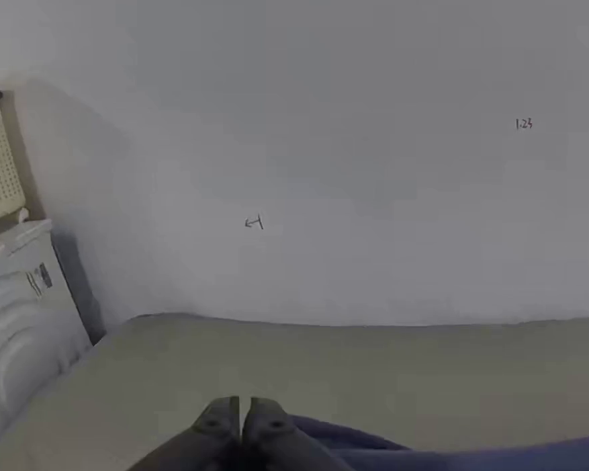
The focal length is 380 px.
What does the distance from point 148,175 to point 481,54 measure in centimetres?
83.9

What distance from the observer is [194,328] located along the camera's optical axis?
977 mm

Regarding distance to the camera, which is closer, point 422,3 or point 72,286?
point 422,3

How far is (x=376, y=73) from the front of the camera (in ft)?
2.421

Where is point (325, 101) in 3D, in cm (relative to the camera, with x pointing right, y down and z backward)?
(7.0, -28.4, -78.2)

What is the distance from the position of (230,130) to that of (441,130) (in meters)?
0.469

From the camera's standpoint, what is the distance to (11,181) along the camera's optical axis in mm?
917

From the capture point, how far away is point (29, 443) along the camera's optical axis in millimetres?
576

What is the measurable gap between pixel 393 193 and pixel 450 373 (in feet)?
1.320

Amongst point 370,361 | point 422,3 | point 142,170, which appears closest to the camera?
point 422,3

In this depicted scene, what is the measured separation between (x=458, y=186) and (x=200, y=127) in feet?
1.974

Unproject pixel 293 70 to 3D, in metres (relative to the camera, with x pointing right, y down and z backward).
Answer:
(0.004, -0.351, -0.769)

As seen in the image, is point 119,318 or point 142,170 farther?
point 119,318

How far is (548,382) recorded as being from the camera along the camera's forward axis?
0.626 m

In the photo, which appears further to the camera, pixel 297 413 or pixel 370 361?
pixel 370 361

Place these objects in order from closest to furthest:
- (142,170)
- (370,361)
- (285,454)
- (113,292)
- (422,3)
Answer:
1. (285,454)
2. (422,3)
3. (370,361)
4. (142,170)
5. (113,292)

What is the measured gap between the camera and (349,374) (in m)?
0.757

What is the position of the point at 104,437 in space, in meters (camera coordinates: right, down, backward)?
(-0.361, 0.397, -0.612)

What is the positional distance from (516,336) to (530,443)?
1.034 ft

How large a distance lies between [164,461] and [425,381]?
2.428 ft

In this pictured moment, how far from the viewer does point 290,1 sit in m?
0.709

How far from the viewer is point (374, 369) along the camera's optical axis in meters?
0.765

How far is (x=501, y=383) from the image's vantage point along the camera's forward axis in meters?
0.658
